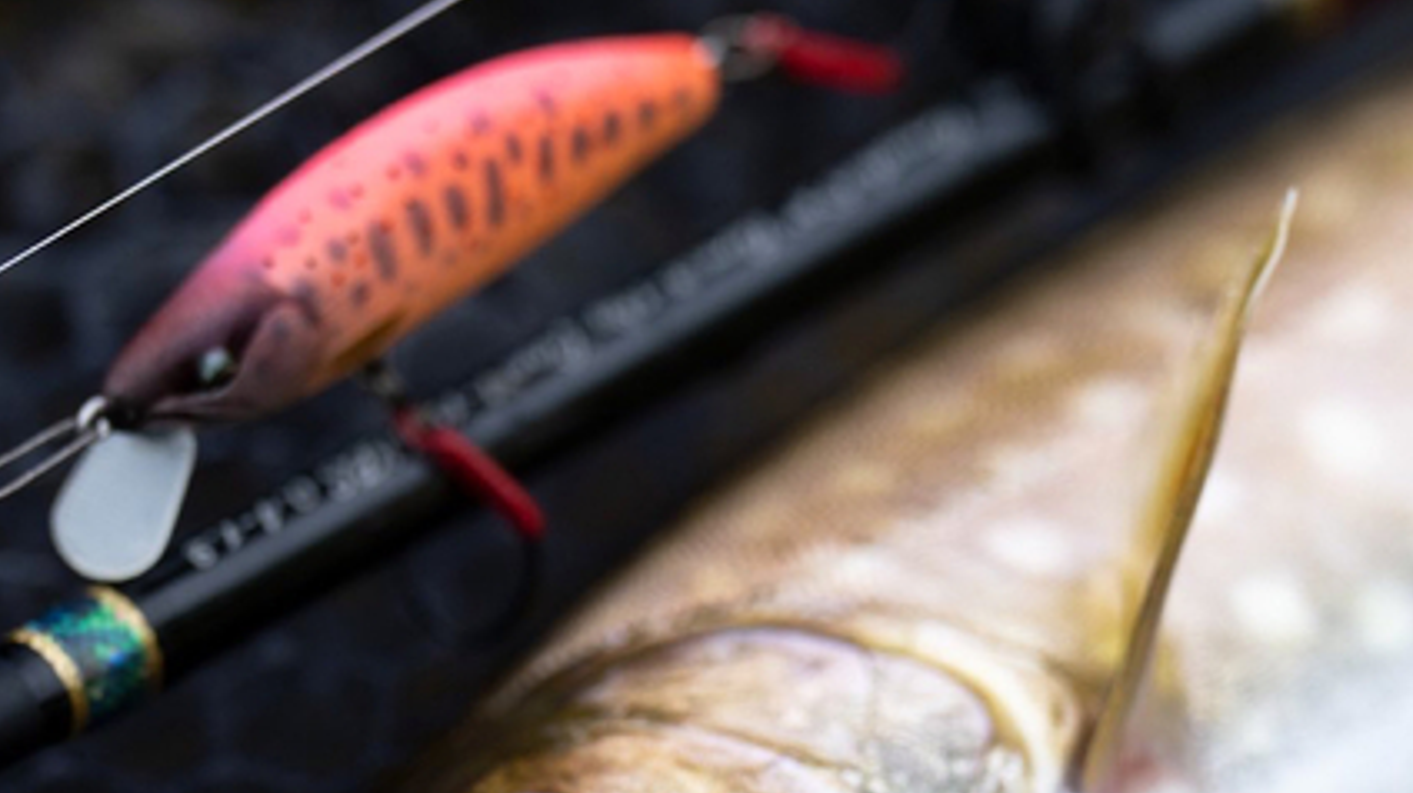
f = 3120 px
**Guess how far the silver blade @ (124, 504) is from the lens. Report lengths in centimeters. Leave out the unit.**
21.1

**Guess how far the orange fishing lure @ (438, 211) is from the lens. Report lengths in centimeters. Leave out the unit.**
21.3

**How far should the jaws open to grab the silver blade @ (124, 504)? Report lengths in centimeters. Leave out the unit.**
0.8

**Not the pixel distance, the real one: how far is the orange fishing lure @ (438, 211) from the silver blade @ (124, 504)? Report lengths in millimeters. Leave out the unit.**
29

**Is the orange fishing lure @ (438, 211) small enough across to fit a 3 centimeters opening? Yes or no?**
yes

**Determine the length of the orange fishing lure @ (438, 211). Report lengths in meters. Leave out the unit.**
0.053

